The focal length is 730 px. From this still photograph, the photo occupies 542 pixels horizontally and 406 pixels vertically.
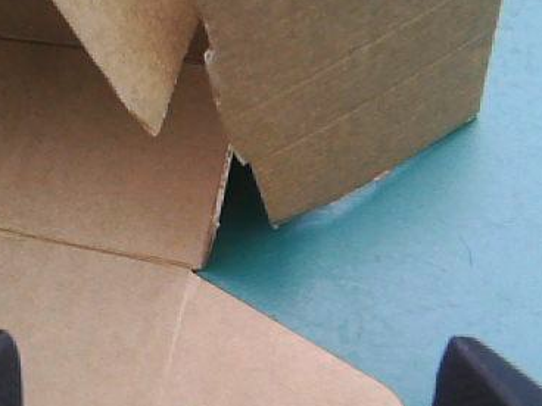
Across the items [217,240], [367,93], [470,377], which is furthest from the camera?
[217,240]

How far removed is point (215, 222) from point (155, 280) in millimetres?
36

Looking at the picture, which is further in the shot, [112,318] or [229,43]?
[112,318]

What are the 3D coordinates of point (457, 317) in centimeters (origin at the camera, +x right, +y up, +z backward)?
(7.2, -4.4, -28.9)

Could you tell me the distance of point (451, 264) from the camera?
0.971 ft

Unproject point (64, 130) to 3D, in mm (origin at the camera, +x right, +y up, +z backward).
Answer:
(-97, 34, -335)

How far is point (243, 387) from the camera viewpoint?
293mm

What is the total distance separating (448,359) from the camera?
11.7cm

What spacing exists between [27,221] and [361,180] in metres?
0.15

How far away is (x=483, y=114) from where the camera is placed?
1.030ft

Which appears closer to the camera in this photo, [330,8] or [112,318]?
[330,8]

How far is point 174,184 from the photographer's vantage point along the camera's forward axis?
1.043 ft

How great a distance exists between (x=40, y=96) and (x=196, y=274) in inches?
4.64

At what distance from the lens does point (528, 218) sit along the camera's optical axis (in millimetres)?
297

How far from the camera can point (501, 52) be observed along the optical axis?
1.055 feet

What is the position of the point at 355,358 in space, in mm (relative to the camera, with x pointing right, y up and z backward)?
(33, -61, -290)

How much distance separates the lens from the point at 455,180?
30.7 centimetres

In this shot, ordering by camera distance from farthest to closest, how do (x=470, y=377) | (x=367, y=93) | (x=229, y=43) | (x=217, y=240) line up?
(x=217, y=240) → (x=367, y=93) → (x=229, y=43) → (x=470, y=377)

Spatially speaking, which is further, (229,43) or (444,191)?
(444,191)

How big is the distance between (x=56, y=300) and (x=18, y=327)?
2.0cm

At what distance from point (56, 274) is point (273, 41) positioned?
0.573 feet

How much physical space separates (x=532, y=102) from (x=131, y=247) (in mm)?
180

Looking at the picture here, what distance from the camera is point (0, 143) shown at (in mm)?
338
